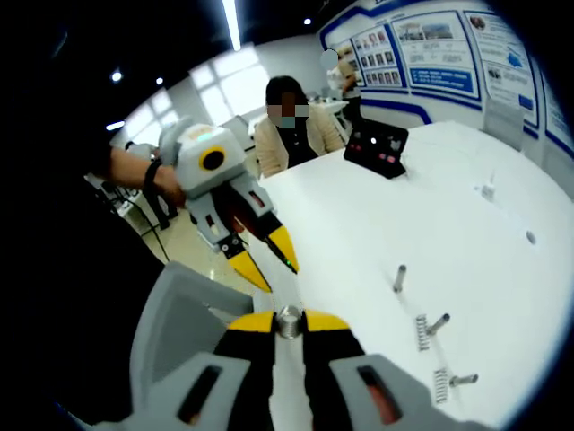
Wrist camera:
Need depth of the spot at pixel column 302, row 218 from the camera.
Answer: Approximately 447 millimetres.
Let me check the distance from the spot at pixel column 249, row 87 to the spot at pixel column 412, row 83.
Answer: Approximately 3288 millimetres.
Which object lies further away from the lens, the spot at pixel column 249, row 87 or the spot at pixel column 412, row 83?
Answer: The spot at pixel column 249, row 87.
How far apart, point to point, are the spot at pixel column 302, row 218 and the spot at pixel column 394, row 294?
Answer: Approximately 272 millimetres.
